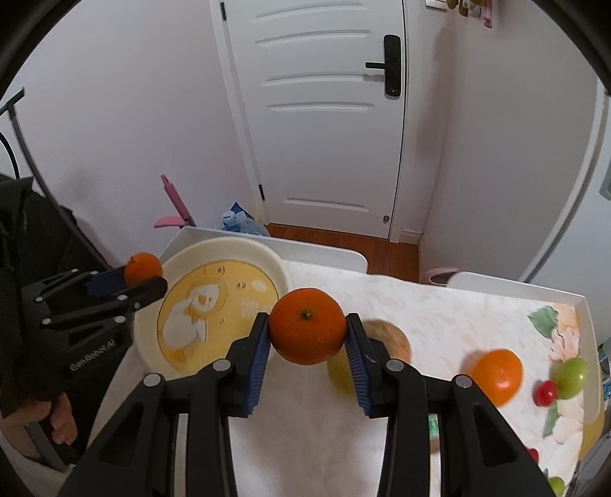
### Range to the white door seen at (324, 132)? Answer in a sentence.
I'd estimate 99.0 centimeters.

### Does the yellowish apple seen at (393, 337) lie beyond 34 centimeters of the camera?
no

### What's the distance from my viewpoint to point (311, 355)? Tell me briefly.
9.7 centimeters or so.

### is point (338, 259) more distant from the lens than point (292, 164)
no

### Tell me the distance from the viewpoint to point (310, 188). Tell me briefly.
Close to 125.0 centimeters.

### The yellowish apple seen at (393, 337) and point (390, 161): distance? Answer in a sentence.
I'd say 100.4 centimeters.

